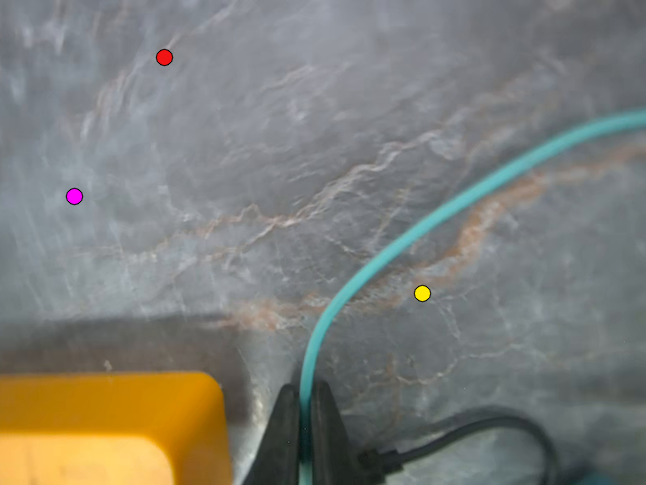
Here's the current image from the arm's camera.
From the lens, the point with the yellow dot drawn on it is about 9.2 centimeters away.
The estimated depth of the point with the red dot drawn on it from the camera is 9.1 centimeters.
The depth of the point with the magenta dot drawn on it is 9.7 centimeters.
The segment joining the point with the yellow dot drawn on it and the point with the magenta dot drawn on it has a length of 13.3 centimeters.
